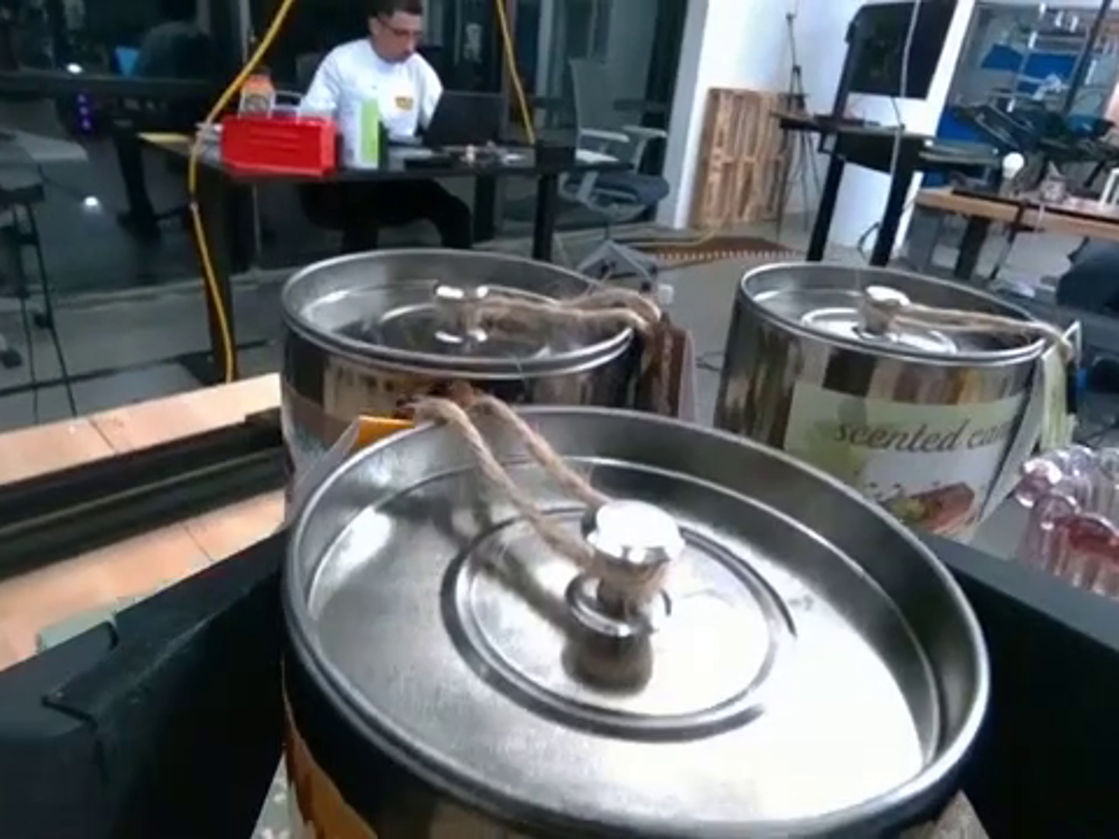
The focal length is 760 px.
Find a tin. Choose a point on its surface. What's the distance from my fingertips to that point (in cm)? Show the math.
Where the fingertips would meet: pixel (615, 550), depth ~ 10.9 cm
Tin: pixel (518, 707), depth ~ 7.1 cm
Ahead = object depth - fingertip depth = 7.1 - 10.9 = -3.8 cm
Right of the fingertips ~ -1.3 cm
Down from the fingertips ~ 0.8 cm
Distance = sqrt(ahead**2 + right**2 + down**2) = sqrt((-3.8)**2 + (-1.3)**2 + 0.8**2) = 4.1 cm
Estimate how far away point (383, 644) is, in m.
0.076
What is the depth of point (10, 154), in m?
0.815
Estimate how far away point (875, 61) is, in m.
3.001
